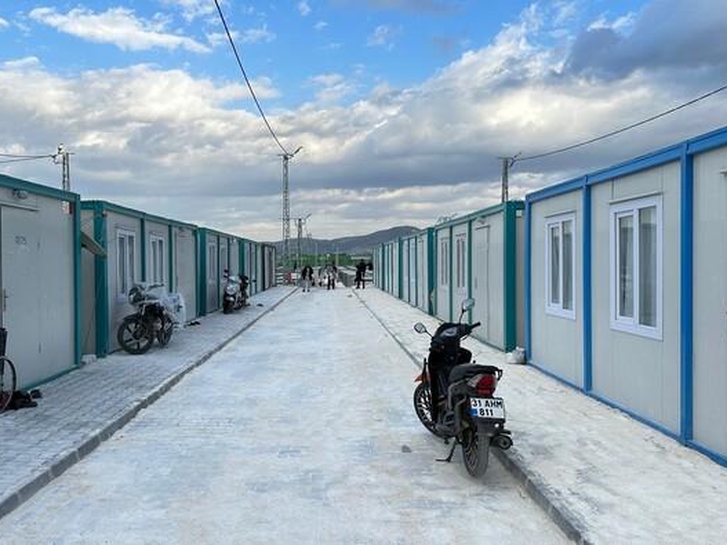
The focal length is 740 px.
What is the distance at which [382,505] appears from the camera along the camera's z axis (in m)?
5.28

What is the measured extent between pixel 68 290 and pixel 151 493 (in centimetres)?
641

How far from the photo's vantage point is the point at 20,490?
5297 millimetres

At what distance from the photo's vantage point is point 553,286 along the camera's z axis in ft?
35.7

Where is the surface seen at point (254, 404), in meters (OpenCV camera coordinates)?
(-1.32, 1.61, 9.00)

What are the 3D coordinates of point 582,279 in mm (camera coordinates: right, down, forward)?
(2717, 86, 9308)

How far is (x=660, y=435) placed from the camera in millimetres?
7039

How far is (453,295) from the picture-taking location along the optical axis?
734 inches

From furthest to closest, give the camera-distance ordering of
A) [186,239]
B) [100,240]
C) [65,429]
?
[186,239] > [100,240] > [65,429]

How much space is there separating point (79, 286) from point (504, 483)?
26.2 ft

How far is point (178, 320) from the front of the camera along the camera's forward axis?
47.2 ft

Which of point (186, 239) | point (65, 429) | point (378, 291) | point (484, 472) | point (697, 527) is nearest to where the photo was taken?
point (697, 527)

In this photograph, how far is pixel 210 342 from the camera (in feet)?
50.3

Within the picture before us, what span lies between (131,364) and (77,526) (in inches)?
289

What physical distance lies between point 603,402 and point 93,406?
586 centimetres

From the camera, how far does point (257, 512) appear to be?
5.10 metres

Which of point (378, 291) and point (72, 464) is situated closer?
point (72, 464)

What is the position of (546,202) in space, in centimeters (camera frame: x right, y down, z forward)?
(268, -103, 1098)

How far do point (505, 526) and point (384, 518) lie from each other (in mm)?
801

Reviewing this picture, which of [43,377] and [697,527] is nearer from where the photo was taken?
[697,527]

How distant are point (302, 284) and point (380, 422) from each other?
39910 mm

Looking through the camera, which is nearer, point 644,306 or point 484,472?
point 484,472

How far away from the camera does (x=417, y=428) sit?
7724 mm
